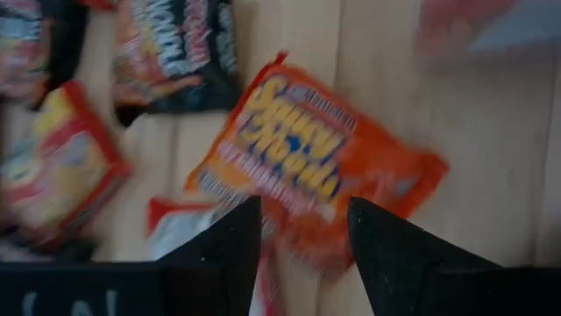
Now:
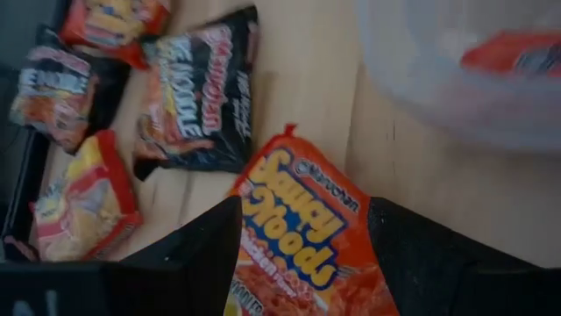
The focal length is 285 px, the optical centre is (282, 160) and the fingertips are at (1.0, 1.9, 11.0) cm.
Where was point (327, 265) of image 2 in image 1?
[331, 177]
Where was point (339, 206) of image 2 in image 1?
[337, 124]
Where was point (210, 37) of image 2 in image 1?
out of view
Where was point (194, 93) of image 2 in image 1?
[175, 26]
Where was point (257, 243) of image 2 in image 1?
[263, 165]
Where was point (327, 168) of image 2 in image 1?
[321, 90]
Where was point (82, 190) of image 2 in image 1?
[57, 147]
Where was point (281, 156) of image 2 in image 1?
[276, 83]
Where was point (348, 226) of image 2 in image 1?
[347, 141]
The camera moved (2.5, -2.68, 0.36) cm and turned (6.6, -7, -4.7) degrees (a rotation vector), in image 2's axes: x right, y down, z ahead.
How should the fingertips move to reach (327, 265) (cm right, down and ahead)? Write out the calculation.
Match in image 1: (331, 177)
Lens distortion: small
Without the rotation = (331, 177) rotated by (-6.6, 7, 4.7) degrees = (366, 217)
Shift in y = 217 − 265 = -48 px
Pixels from centre = 217 − 160 = 57 px
Depth = (focal length × move down − pixels from centre × move ahead) ÷ shift = (285 × (-2.68) − 57 × 0.36) ÷ (-48) = (-763.8 − 20.52) ÷ (-48) = -784.32 ÷ (-48) = 16.3 cm
Right of the camera = (x − centre x) × depth ÷ focal length = (327 − 282) × 16.3 ÷ 285 = 2.6 cm
Down from the camera = (y − centre y) × depth ÷ focal length = (265 − 160) × 16.3 ÷ 285 = 6.0 cm
Offset = (right, down, depth) − fingertips = (2.6, 6.0, 16.3) − (1.0, 1.9, 11.0) = (1.6, 4.1, 5.3) cm
Is that point where the fingertips would close? no
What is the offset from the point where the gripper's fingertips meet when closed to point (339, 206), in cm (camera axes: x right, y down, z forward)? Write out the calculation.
Match in image 1: (337, 124)
Lens distortion: small
Without the rotation = (337, 124) rotated by (-6.6, 7, 4.7) degrees = (375, 163)
Shift in y = 163 − 206 = -43 px
Pixels from centre = 163 − 160 = 3 px
Depth = (focal length × move down − pixels from centre × move ahead) ÷ shift = (285 × (-2.68) − 3 × 0.36) ÷ (-43) = (-763.8 − 1.08) ÷ (-43) = -764.88 ÷ (-43) = 17.8 cm
Right of the camera = (x − centre x) × depth ÷ focal length = (339 − 282) × 17.8 ÷ 285 = 3.6 cm
Down from the camera = (y − centre y) × depth ÷ focal length = (206 − 160) × 17.8 ÷ 285 = 2.9 cm
Offset = (right, down, depth) − fingertips = (3.6, 2.9, 17.8) − (1.0, 1.9, 11.0) = (2.6, 1.0, 6.8) cm
Is that point where the fingertips would close? no
